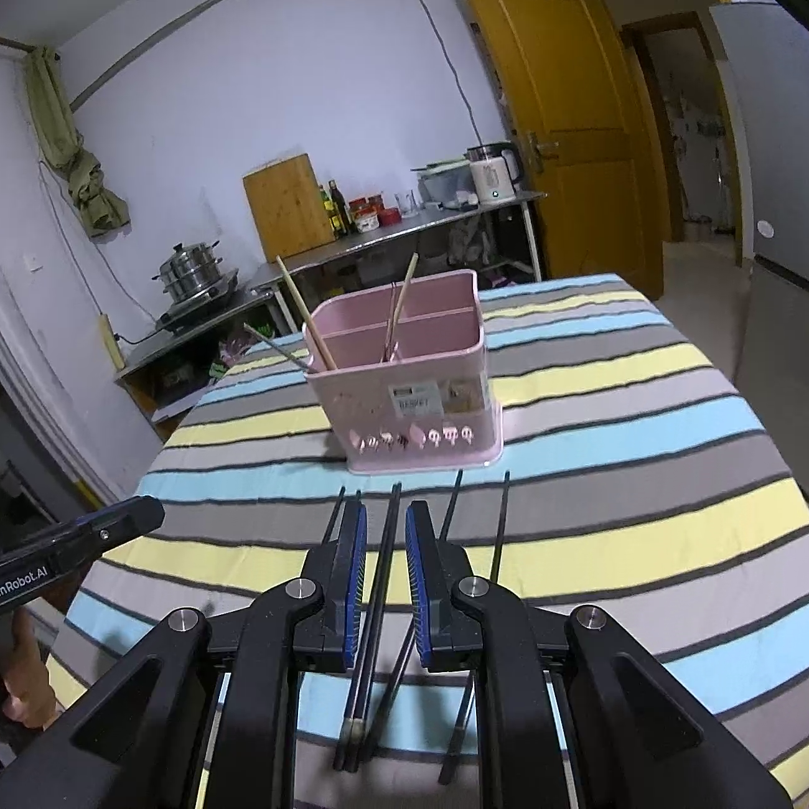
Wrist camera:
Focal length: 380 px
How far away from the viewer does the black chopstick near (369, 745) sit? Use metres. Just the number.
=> 0.165
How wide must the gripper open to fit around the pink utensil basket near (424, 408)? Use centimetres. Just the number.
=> 13.7
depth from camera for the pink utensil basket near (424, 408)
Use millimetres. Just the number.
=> 296
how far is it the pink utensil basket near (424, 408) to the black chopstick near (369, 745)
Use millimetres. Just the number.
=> 244
